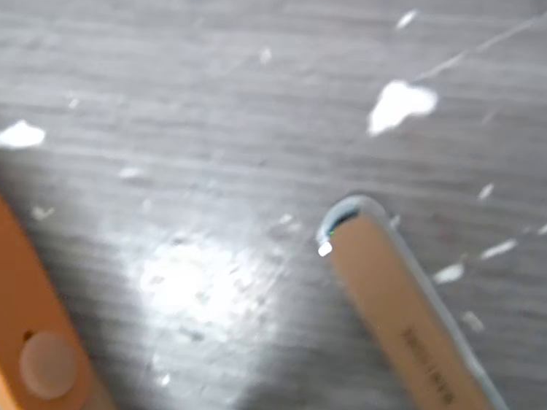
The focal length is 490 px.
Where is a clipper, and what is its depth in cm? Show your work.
Pixel: (423, 348)
Opposite edges: (402, 384), (467, 343)
Size in the image = sqrt((467 - 402)^2 + (384 - 343)^2) = 77 px
Real size: about 1.4 cm
Distance = focal length * real size / size in the image = 490 * 1.4 / 77 = 8.9 cm
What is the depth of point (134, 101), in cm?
8.9
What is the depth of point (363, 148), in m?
0.08
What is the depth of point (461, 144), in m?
0.08
